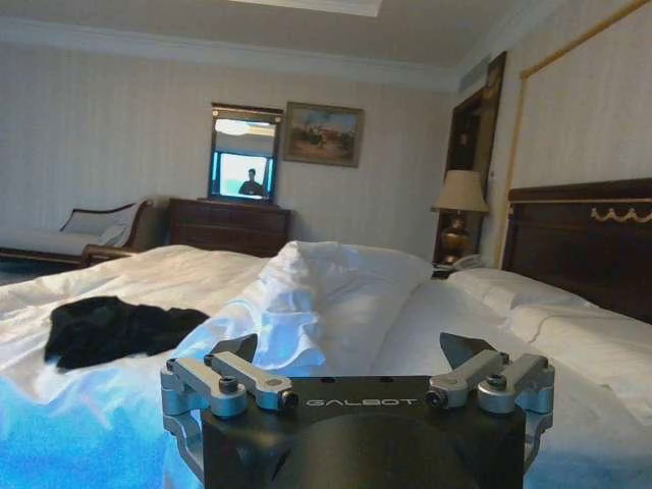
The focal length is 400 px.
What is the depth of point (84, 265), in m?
2.40
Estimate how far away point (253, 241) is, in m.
3.88
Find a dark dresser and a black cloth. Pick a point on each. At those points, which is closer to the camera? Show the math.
Dark dresser: at (207, 224), depth ≈ 385.8 cm
Black cloth: at (96, 330), depth ≈ 83.5 cm
Compare the depths: 83.5 < 385.8
Closer: black cloth
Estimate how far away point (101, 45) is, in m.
4.12
